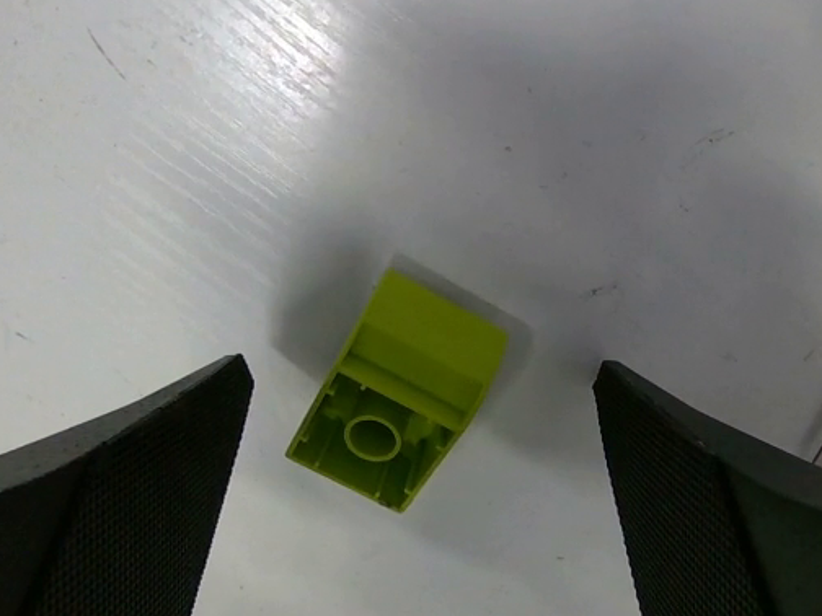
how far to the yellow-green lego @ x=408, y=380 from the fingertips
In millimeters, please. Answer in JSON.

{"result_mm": 9}

